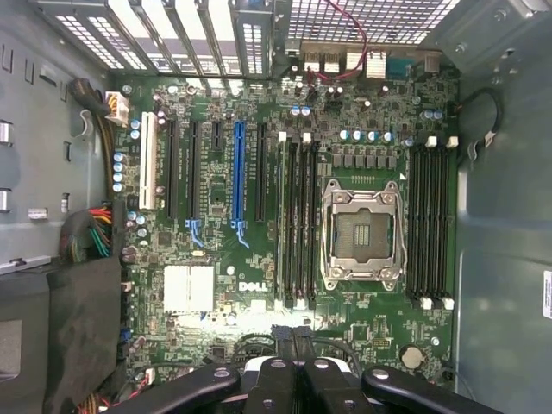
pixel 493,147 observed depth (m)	0.28
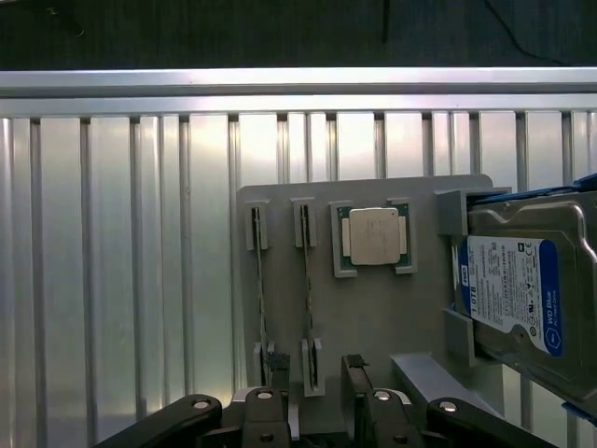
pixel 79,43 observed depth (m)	1.15
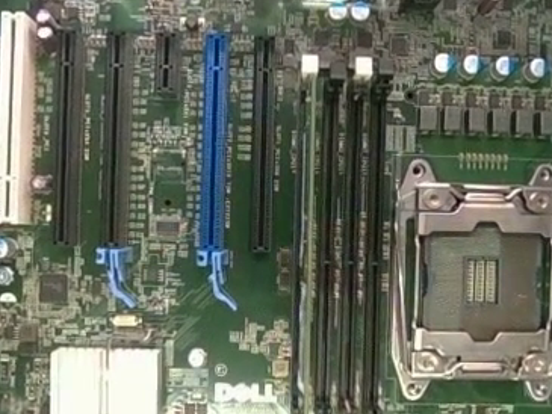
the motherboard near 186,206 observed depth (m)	0.26
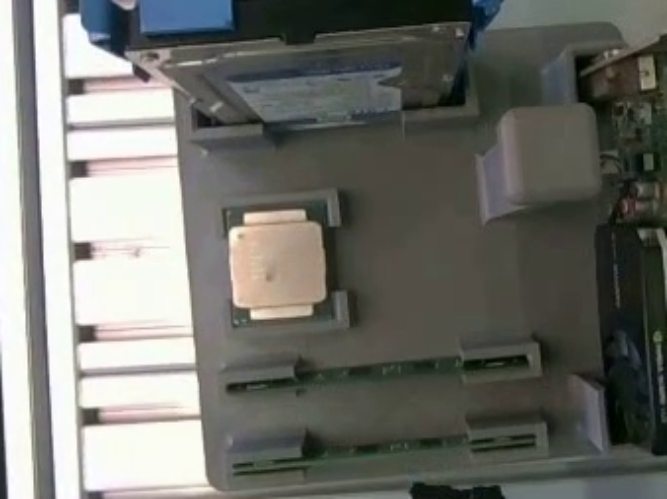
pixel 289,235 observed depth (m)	0.36
